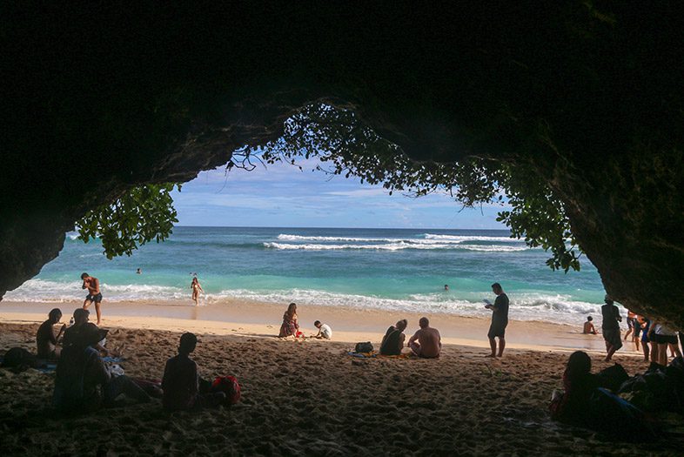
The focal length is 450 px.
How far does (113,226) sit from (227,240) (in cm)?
5465

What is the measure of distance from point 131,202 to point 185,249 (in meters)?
43.9

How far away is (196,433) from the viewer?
4902mm

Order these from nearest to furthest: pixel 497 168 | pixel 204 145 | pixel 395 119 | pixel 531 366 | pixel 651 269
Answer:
pixel 651 269
pixel 395 119
pixel 204 145
pixel 497 168
pixel 531 366

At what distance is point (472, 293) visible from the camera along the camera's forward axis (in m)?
26.9

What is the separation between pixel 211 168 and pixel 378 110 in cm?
329

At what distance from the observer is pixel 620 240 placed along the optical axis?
487 centimetres

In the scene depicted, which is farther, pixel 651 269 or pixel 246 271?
pixel 246 271

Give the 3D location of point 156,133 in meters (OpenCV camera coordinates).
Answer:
(-2.38, -1.22, 5.78)

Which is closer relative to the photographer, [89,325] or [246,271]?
[89,325]

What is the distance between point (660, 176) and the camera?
13.7ft

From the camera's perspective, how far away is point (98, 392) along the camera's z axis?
536cm

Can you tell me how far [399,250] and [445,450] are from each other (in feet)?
145

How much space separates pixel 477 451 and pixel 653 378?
292cm

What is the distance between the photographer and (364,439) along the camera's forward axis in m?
5.03

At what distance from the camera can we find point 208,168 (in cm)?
756

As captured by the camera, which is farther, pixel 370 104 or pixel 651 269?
pixel 370 104

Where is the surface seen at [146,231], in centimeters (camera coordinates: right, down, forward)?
(-398, 7, 917)

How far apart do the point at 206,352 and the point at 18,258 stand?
4643mm

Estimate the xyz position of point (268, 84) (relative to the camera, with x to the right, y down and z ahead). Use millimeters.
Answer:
(-962, -1878, 5895)

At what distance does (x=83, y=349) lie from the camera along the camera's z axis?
523 cm

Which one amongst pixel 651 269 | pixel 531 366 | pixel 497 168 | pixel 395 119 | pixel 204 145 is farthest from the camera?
pixel 531 366

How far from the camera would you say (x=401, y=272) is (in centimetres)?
3494
